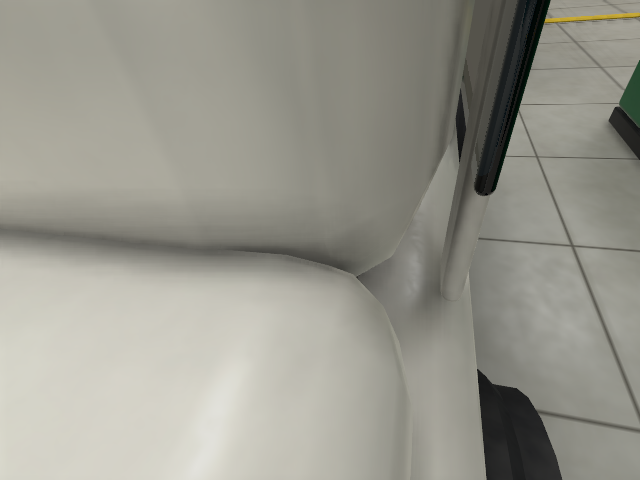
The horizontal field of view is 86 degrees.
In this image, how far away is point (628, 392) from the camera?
2.700ft

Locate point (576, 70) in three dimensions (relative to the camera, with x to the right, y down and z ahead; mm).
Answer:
(1718, -1135, 2278)

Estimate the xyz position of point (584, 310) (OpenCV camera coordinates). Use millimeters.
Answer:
(773, 206, 993)

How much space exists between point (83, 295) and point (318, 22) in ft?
0.613

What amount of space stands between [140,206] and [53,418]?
11.7cm

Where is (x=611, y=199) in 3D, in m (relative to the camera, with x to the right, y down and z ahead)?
(1.135, -0.158, 1.325)

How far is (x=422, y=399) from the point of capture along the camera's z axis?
305 mm

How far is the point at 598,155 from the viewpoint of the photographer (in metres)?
1.546

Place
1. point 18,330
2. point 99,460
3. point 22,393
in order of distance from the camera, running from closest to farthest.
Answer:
point 99,460, point 22,393, point 18,330

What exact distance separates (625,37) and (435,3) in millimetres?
3688

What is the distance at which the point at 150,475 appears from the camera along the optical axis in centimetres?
12.2

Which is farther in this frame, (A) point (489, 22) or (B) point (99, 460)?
(A) point (489, 22)

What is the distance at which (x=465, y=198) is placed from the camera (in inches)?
10.62

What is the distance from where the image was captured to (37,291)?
0.198 meters

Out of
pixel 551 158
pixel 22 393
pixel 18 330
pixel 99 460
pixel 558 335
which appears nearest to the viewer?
pixel 99 460

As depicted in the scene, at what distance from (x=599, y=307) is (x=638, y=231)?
422 millimetres

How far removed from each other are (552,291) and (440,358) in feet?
3.062

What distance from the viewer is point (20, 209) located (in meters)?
0.244

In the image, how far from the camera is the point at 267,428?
13.8cm

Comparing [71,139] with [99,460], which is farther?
[71,139]

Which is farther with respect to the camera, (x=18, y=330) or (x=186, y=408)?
(x=18, y=330)

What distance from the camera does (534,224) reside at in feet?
4.171

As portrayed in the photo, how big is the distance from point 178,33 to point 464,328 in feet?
1.267
